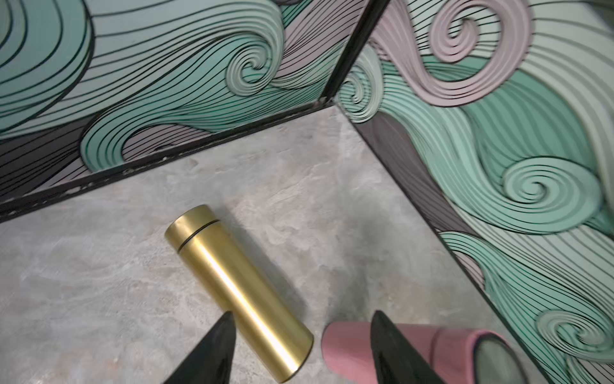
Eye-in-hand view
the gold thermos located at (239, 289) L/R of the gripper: Left
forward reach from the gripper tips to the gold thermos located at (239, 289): 0.119 m
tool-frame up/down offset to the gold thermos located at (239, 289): 0.120 m down
